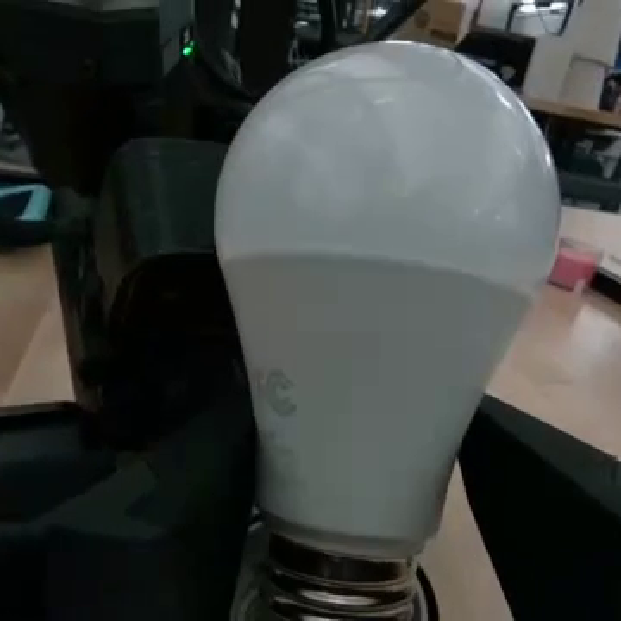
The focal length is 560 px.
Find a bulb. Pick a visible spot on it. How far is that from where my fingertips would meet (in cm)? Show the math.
Where the fingertips would meet: at (355, 408), depth ~ 10.9 cm
Bulb: at (390, 206), depth ~ 7.0 cm
Forward = object depth - fingertip depth = 7.0 - 10.9 = -3.9 cm
Right of the fingertips ~ 0.1 cm
Down from the fingertips ~ -3.2 cm
Total distance = sqrt(forward**2 + right**2 + down**2) = sqrt((-3.9)**2 + 0.1**2 + (-3.2)**2) = 5.0 cm
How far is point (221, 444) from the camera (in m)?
0.08
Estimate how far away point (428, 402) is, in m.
0.08
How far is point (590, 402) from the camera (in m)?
0.35
